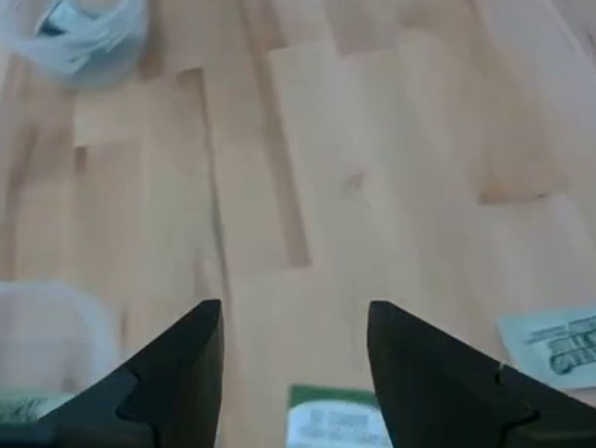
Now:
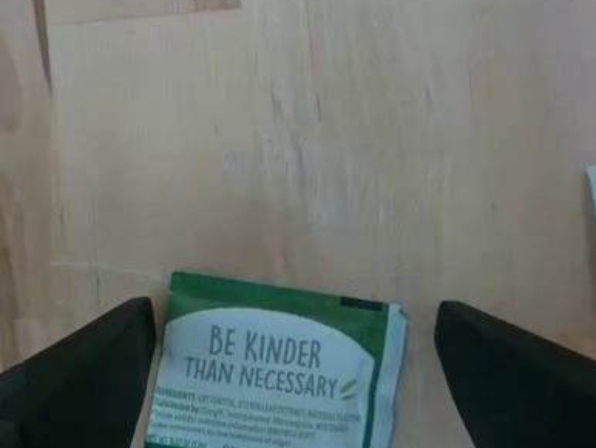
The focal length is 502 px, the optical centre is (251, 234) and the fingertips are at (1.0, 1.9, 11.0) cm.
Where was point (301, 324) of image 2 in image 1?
[356, 406]
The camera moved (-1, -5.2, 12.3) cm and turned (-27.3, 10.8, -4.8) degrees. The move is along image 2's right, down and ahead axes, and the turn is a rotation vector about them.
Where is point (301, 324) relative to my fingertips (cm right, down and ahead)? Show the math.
Same point in image 1: (356, 406)
Lens distortion: small
Without the rotation = (356, 406) rotated by (27.3, -10.8, 4.8) degrees = (252, 162)
Disparity in y = 162 - 324 = -162 px
Pixels from centre = 162 - 234 = -72 px
Depth = (focal length * move down - pixels from centre * move ahead) / disparity = (502 * (-5.2) - (-72) * 12.3) / (-162) = (-2610.4 - (-885.6)) / (-162) = -1724.8 / (-162) = 10.6 cm
Right of the camera = (x - centre x) * depth / focal length = (301 - 251) * 10.6 / 502 = 1.1 cm
Down from the camera = (y - centre y) * depth / focal length = (324 - 234) * 10.6 / 502 = 1.9 cm
Offset = (right, down, depth) - fingertips = (1.1, 1.9, 10.6) - (1.0, 1.9, 11.0) = (0.1, 0.0, -0.4) cm
Would closing now pinch that exact spot? yes
